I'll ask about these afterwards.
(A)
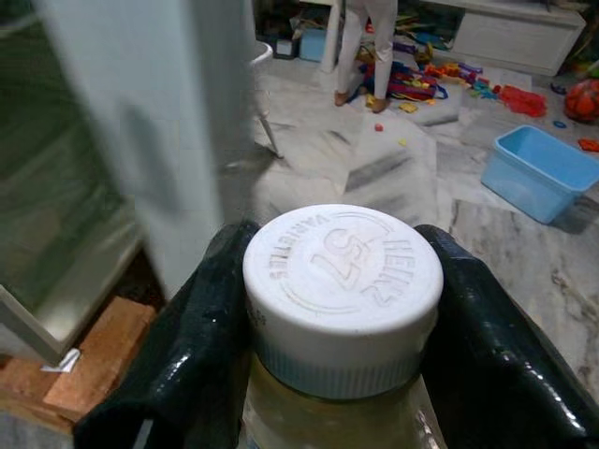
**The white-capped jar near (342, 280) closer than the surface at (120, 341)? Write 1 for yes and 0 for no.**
1

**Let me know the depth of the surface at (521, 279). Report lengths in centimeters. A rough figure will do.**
105

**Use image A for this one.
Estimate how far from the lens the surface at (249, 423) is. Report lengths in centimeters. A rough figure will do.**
8

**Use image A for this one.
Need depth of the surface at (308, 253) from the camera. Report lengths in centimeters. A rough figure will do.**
7

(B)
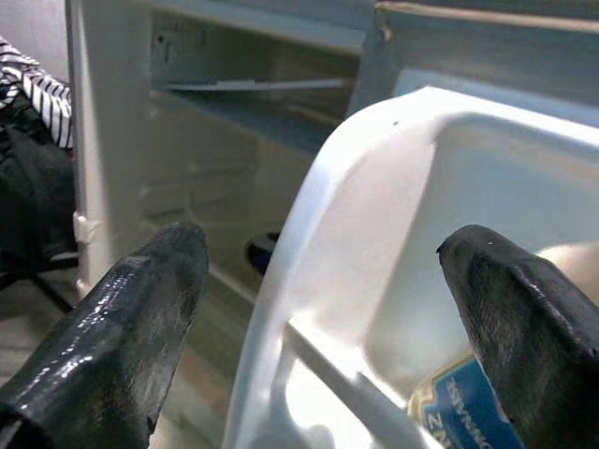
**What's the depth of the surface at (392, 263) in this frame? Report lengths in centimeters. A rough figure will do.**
16

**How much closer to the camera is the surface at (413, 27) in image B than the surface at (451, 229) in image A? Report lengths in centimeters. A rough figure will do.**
100

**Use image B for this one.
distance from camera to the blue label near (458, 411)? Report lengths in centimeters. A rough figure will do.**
13

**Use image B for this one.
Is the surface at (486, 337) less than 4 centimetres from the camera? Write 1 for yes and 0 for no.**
0

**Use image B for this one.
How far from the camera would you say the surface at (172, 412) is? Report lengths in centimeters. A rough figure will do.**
70

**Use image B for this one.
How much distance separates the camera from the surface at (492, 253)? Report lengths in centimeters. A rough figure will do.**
8

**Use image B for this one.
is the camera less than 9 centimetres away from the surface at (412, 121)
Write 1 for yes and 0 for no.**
0

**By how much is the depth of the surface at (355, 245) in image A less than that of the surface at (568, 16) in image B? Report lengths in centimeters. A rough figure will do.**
6

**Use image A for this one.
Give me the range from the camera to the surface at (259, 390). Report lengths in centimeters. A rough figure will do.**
7

